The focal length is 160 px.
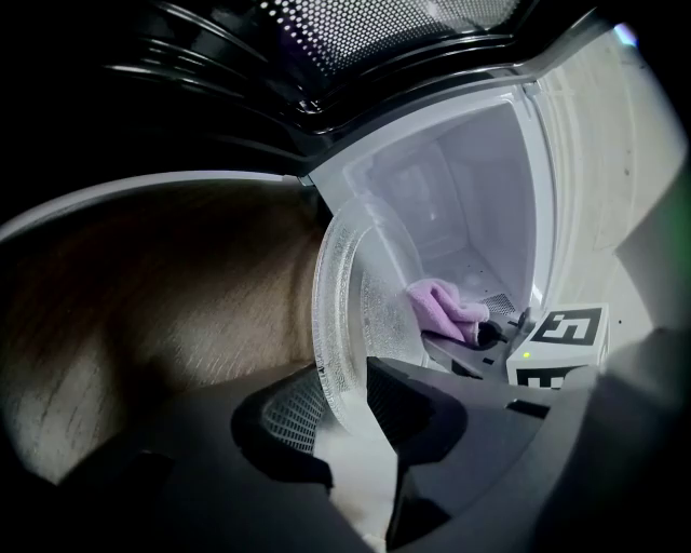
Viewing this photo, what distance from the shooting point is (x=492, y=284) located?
25.5cm

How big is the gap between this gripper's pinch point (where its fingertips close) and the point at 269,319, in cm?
6.3

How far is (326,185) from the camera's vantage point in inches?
5.79

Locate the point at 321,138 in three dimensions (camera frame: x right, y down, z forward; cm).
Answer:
(-1.5, -9.0, 8.5)

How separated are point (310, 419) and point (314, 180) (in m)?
0.193

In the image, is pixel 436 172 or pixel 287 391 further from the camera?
pixel 436 172

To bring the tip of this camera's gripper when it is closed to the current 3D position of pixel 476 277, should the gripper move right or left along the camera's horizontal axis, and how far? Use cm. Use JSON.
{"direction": "right", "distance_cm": 27.1}

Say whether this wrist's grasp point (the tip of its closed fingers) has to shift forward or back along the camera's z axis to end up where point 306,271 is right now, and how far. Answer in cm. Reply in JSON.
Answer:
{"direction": "forward", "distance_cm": 2.2}

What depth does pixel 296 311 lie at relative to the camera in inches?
4.36

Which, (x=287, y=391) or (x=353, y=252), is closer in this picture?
(x=287, y=391)

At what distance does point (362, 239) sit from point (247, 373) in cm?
12.5

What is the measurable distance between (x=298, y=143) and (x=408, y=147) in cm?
32.2

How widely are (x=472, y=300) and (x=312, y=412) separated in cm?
31.5

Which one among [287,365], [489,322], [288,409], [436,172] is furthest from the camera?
[436,172]

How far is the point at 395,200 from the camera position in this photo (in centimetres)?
37.4

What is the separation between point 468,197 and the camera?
0.941 feet

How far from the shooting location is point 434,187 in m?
0.328

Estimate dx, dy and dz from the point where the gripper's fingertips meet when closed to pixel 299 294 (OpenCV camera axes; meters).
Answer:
(-0.041, -0.042, 0.008)

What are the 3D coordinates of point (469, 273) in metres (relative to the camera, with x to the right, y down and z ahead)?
(0.274, -0.012, 0.309)

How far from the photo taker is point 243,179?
9.3 cm

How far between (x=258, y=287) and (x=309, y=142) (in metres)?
0.095

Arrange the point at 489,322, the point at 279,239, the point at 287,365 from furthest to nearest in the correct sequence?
the point at 489,322
the point at 279,239
the point at 287,365

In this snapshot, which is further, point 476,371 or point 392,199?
point 392,199

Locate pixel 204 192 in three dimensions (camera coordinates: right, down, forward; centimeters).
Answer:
(-7.8, -4.8, 6.8)

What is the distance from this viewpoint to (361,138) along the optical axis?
0.108m

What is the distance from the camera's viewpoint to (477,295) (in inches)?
10.20

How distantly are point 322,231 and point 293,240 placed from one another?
0.177 feet
